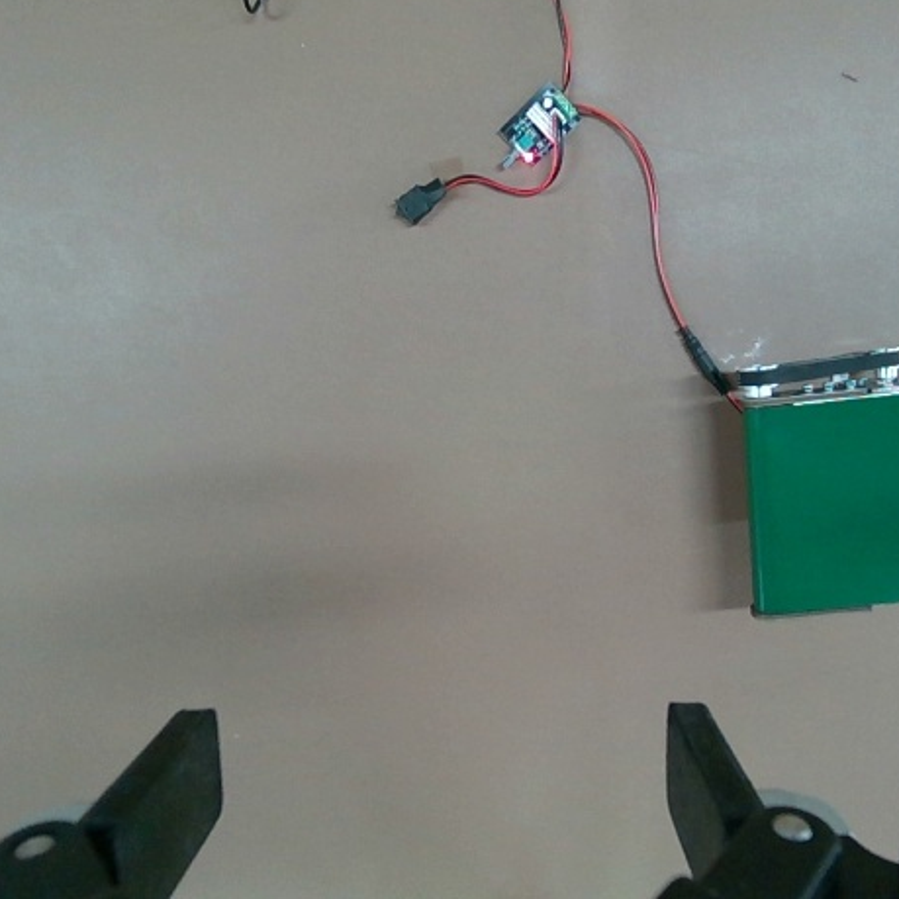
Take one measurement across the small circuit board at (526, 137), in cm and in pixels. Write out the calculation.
Real size ≈ 5.9 cm
Endpoints: (504, 159), (566, 99)
Apparent size = √((566 − 504)² + (159 − 99)²) = 86 px
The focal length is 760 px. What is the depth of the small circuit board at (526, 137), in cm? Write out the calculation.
Distance = focal length × real size ÷ apparent size = 760 × 5.9 ÷ 86 = 52.1 cm
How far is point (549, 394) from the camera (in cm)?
58.2
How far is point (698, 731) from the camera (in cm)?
13.4
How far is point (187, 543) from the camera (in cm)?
60.8
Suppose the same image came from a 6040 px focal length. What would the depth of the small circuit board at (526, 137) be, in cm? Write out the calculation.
Distance = focal length × real size ÷ apparent size = 6040 × 5.9 ÷ 86 = 414.4 cm
